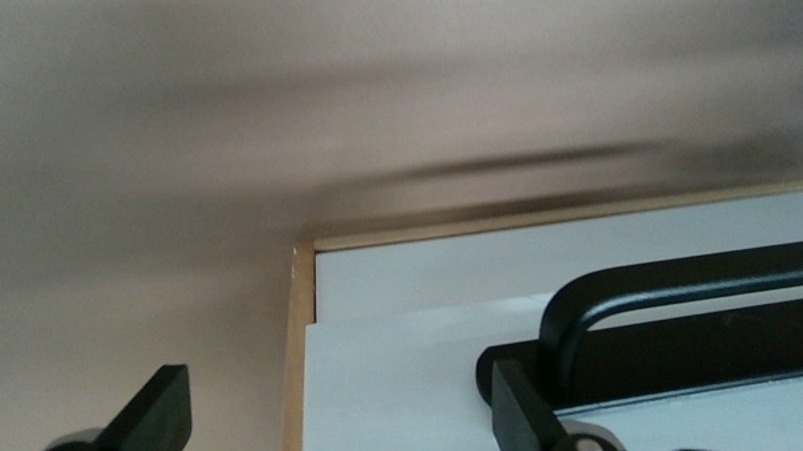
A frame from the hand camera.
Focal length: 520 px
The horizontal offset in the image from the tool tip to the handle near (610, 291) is 8.4 centimeters right.
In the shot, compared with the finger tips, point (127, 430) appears lower.
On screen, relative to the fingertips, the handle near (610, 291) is higher.
